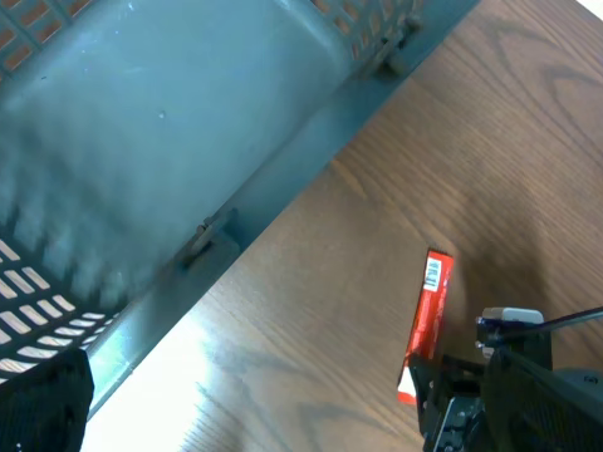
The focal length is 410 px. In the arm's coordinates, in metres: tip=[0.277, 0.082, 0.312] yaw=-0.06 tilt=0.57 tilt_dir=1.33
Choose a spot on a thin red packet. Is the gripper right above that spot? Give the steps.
Thin red packet: at (423, 339)
Going straight down, the gripper lands at: (245, 292)
Error right in the picture ≈ 0.186 m
Error up in the picture ≈ -0.048 m
Picture right, in the arm's axes = (cos(yaw), sin(yaw)) = (cos(-0.06), sin(-0.06)) = (0.998, -0.060)
Picture up, in the arm's axes = (-sin(yaw), cos(yaw)) = (0.060, 0.998)
Move = error right · picture right + error up · picture up = 0.186 · (0.998, -0.060) + (-0.048) · (0.060, 0.998) = (0.183, -0.059) m
Goal = tip + move = (0.277, 0.082) + (0.183, -0.059) = (0.460, 0.023) m
Length of the move = √(0.183² + (-0.059)²) = 0.192 m
Lined up (within 0.02 m)? 0.192 ≥ 0.02, so no
